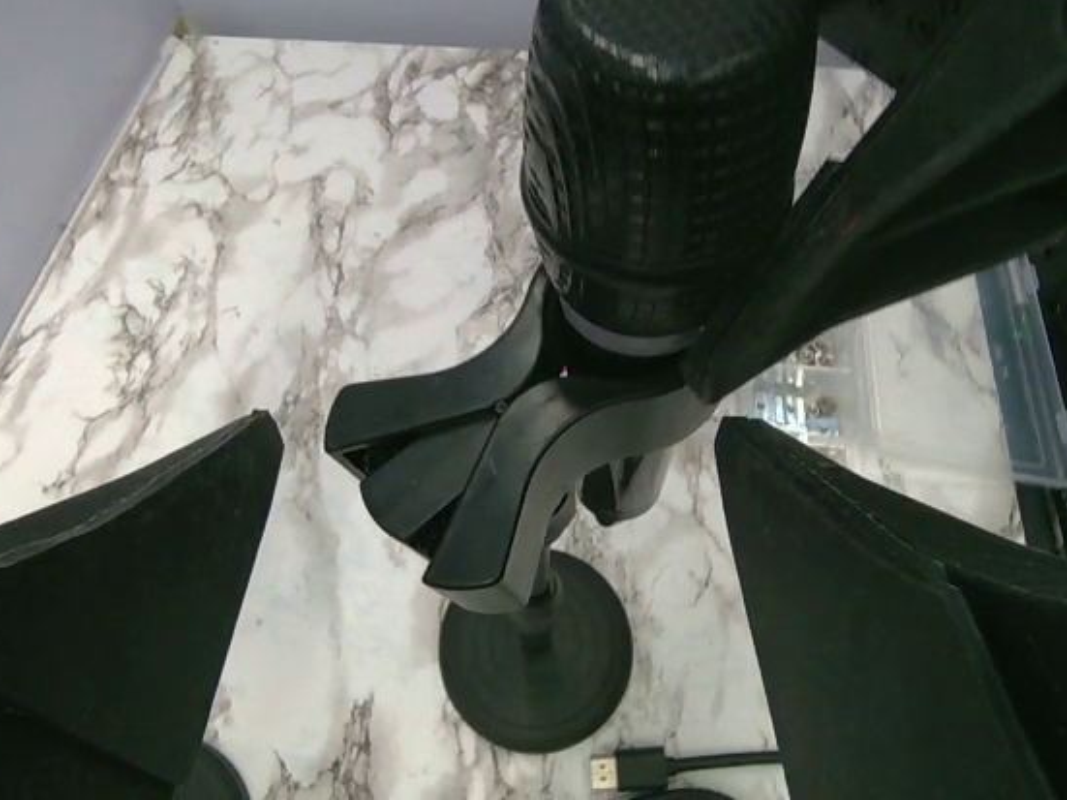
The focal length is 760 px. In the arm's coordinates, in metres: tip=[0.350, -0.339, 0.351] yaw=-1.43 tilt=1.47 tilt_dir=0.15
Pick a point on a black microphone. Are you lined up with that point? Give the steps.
Black microphone: at (669, 84)
Going straight down, the gripper lands at: (501, 439)
Gap right in the image ≈ 0.029 m
Gap up in the image ≈ 0.009 m
Image right, in the arm's axes = (cos(yaw), sin(yaw)) = (cos(-1.43), sin(-1.43)) = (0.140, -0.990)
Image up, in the arm's axes = (-sin(yaw), cos(yaw)) = (0.990, 0.140)
Move = gap right * image right + gap up * image up = 0.029 * (0.140, -0.990) + 0.009 * (0.990, 0.140) = (0.013, -0.027) m
New position = tip + move = (0.350, -0.339) + (0.013, -0.027) = (0.363, -0.366) m
Length of the move = sqrt(0.013^2 + (-0.027)^2) = 0.030 m
Lined up (within 0.02 m)? 0.030 >= 0.02, so no
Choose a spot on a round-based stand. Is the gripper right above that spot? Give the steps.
Round-based stand: at (535, 692)
Going straight down, the gripper lands at: (501, 439)
Gap right in the image ≈ -0.017 m (measured parallel to the ground, though from here the point appears right of the landing spot)
Gap up in the image ≈ 0.003 m
Image right, in the arm's axes = (cos(yaw), sin(yaw)) = (cos(-1.43), sin(-1.43)) = (0.140, -0.990)
Image up, in the arm's axes = (-sin(yaw), cos(yaw)) = (0.990, 0.140)
Move = gap right * image right + gap up * image up = -0.017 * (0.140, -0.990) + 0.003 * (0.990, 0.140) = (0.001, 0.017) m
New position = tip + move = (0.350, -0.339) + (0.001, 0.017) = (0.351, -0.322) m
Length of the move = sqrt(0.001^2 + 0.017^2) = 0.017 m
Lined up (within 0.02 m)? 0.017 < 0.02, so yes
